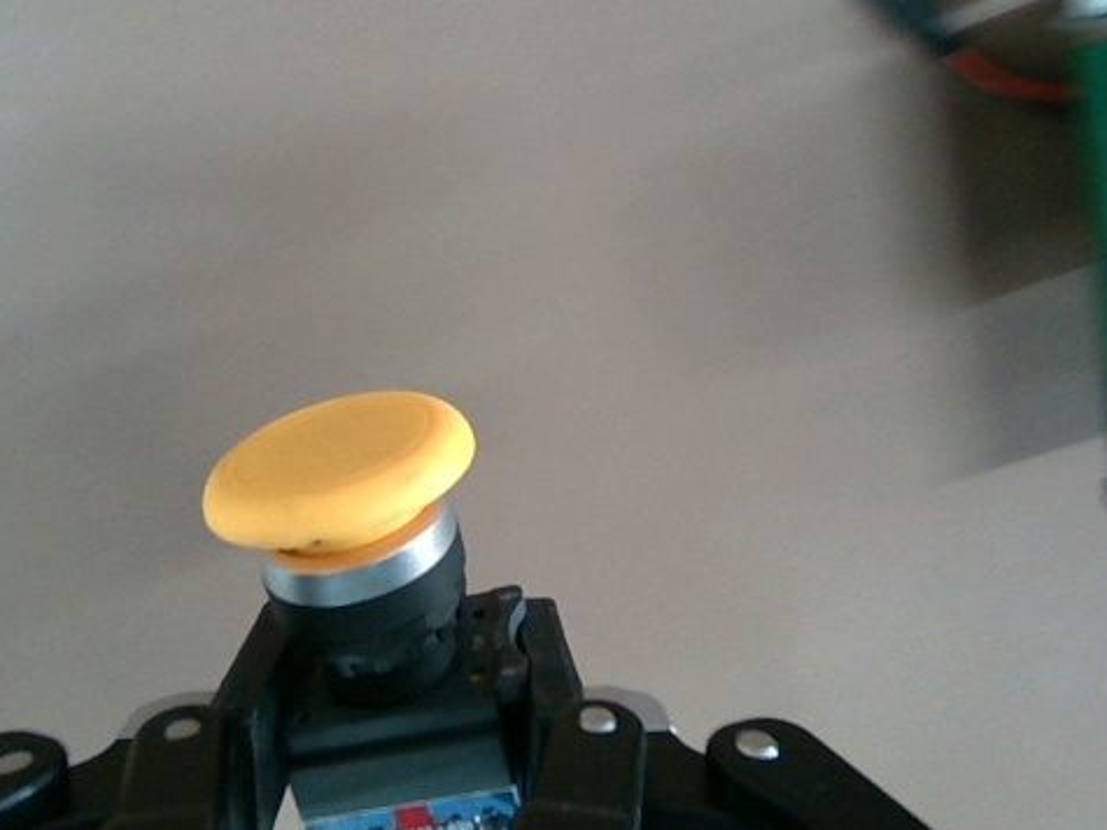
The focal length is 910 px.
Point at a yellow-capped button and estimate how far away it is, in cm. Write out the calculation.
Position in the image: (329, 479)
Edge pixels: (205, 520), (471, 431)
Apparent size = √((471 − 205)² + (520 − 431)²) = 280 px
Real size ≈ 3.8 cm
Depth = focal length × real size / apparent size = 910 × 3.8 / 280 = 12.3 cm
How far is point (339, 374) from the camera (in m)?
0.31
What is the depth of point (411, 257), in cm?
29.9
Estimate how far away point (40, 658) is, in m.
0.35
